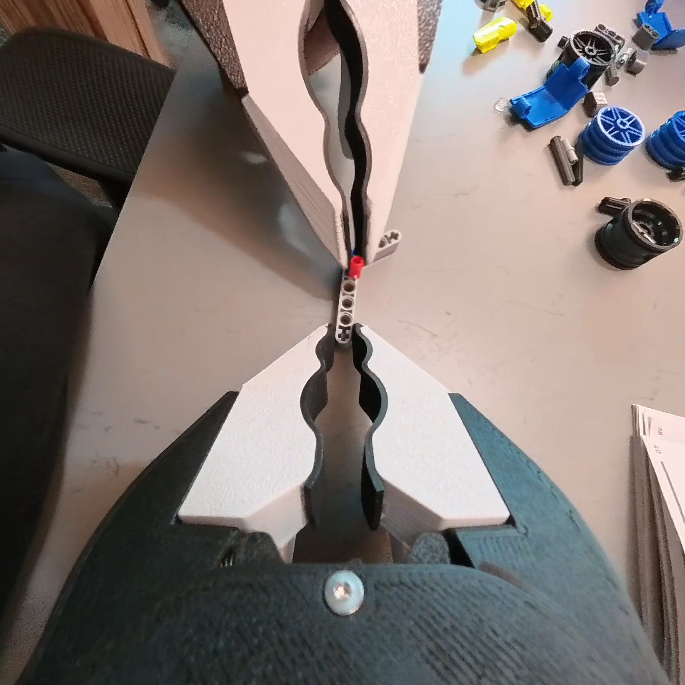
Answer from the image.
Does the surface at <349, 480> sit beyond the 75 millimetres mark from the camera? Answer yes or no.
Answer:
Yes
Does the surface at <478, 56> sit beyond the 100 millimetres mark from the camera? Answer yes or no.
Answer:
Yes
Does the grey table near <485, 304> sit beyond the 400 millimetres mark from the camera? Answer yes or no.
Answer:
No
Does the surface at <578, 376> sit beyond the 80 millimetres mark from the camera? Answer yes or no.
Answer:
Yes
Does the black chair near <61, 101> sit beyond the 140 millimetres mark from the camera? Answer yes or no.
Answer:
Yes
